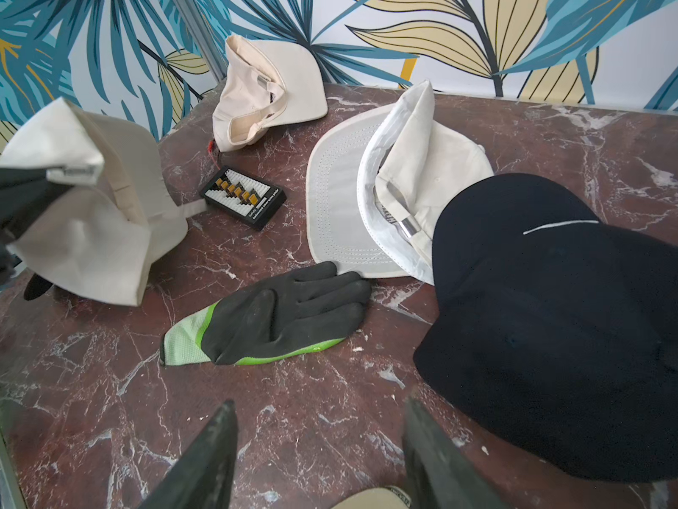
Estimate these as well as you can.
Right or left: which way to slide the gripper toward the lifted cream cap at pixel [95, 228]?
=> left
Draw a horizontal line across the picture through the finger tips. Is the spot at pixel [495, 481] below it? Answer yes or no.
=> yes
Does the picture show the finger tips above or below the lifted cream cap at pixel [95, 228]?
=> below
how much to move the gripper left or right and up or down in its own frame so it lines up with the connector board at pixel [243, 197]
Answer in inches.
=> 4.7 in to the left and 1.6 in down
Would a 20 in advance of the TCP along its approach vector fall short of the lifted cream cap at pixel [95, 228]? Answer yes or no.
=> no
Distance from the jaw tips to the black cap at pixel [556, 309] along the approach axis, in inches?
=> 2.8 in
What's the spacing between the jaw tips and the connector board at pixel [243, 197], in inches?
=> 15.1 in
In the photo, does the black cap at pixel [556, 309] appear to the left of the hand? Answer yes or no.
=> no
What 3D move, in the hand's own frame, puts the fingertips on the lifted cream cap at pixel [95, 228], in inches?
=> 10.1 in to the left, 1.4 in down and 9.3 in forward
